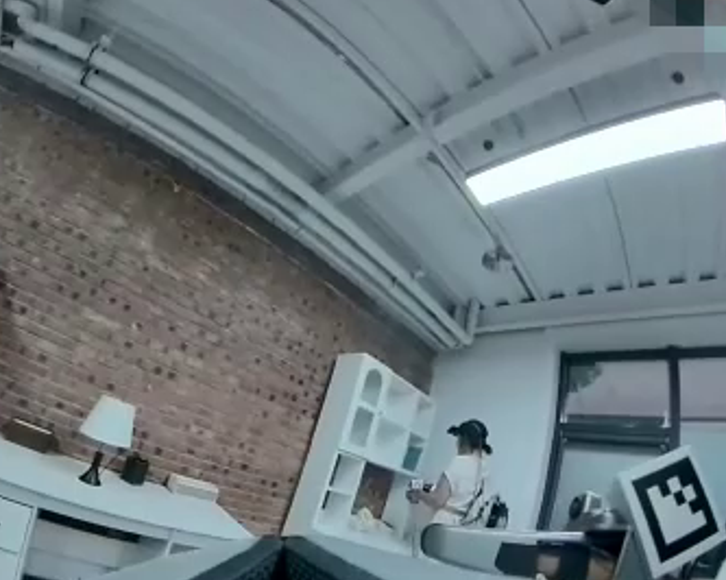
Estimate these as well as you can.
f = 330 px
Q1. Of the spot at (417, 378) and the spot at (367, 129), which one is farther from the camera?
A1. the spot at (417, 378)

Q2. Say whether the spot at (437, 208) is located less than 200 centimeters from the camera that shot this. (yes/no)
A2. no

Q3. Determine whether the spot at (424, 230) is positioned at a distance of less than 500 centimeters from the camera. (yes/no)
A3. yes

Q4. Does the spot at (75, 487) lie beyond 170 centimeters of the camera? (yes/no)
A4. no

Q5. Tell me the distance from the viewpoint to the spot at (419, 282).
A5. 296 centimeters

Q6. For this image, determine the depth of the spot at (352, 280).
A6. 273 centimeters

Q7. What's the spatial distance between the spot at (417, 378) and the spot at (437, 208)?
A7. 161 centimeters

